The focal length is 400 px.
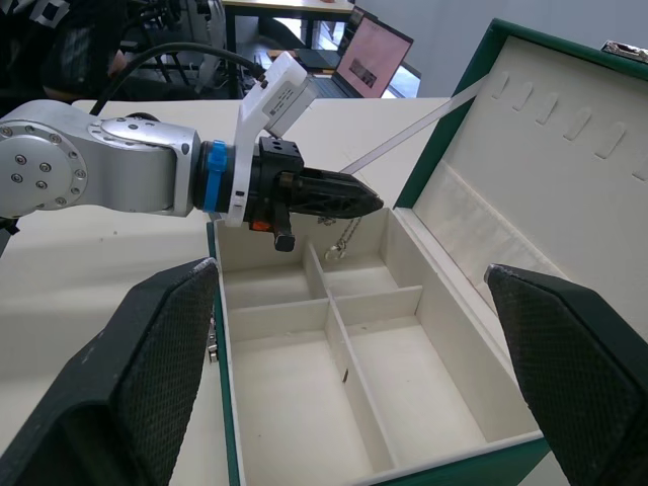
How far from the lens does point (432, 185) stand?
35.0 cm

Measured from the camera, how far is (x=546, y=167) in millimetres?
254

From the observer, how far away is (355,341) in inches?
11.95

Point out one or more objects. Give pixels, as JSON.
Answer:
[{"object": "chain", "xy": [342, 238]}]

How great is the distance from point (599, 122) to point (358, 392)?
0.215 metres

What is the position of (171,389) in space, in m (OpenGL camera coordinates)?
(-0.027, -0.026, -0.071)

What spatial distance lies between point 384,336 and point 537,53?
0.765 feet

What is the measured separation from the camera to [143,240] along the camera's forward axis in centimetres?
38.3

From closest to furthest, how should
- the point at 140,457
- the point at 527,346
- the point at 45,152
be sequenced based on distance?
the point at 140,457 → the point at 527,346 → the point at 45,152

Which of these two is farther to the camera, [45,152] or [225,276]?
[225,276]

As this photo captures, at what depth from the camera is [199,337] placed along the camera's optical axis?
8.7 centimetres

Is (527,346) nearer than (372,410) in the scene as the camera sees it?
Yes

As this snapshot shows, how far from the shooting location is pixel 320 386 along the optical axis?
0.896 ft

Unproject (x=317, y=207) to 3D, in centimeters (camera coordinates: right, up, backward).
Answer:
(-0.5, 2.5, -28.3)

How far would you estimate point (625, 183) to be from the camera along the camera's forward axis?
0.692ft

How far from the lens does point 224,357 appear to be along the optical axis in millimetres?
225

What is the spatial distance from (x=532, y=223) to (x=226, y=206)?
0.203m
